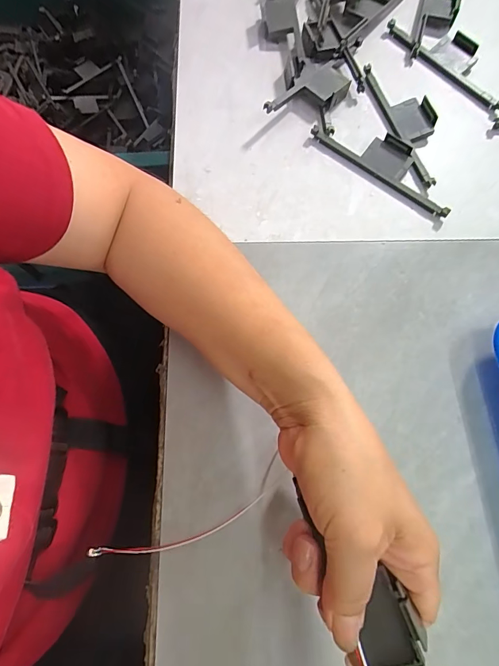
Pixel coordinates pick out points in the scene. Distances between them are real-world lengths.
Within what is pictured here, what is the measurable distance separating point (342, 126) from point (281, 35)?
0.391 ft

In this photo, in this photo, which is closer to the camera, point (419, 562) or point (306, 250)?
point (419, 562)

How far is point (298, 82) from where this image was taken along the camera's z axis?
1.154 ft

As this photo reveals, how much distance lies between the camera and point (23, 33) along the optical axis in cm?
69.3

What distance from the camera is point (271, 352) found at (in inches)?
8.00

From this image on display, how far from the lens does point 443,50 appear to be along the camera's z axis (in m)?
0.386

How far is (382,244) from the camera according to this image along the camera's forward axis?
32.1 centimetres

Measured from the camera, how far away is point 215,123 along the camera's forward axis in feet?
1.165

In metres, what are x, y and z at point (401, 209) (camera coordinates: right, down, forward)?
(0.133, -0.108, 0.331)

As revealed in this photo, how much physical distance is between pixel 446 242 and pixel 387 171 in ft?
0.269

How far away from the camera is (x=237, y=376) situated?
0.739 feet

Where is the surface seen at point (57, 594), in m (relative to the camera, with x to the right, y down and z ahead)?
(-0.134, 0.182, 0.264)

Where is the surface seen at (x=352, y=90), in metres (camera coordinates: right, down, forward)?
(0.099, -0.233, 0.365)

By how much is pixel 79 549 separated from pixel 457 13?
1.998 ft

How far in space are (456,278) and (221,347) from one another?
8.48 inches

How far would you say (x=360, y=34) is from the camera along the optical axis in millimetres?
385

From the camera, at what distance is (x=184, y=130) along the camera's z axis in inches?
13.88

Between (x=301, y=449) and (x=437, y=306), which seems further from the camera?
(x=437, y=306)

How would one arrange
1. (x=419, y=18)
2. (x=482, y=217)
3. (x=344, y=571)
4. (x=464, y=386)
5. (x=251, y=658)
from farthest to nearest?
(x=419, y=18)
(x=482, y=217)
(x=464, y=386)
(x=251, y=658)
(x=344, y=571)

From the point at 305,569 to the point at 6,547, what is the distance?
14.9 centimetres

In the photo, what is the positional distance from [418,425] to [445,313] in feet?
0.304

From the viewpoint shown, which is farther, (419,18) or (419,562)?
(419,18)

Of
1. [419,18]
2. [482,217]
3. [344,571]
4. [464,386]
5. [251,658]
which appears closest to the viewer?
[344,571]
